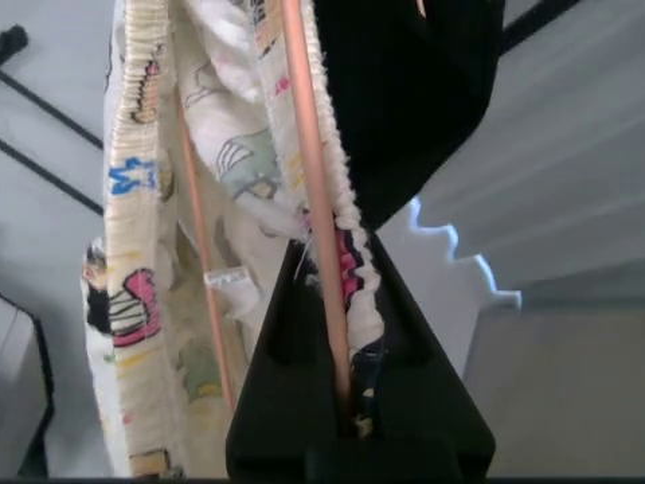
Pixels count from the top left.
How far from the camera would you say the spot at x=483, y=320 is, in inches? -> 61.3 in
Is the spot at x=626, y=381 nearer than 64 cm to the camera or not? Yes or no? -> No
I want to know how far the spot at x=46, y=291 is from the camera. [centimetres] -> 91.8 cm
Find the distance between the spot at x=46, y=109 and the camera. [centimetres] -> 100.5 cm
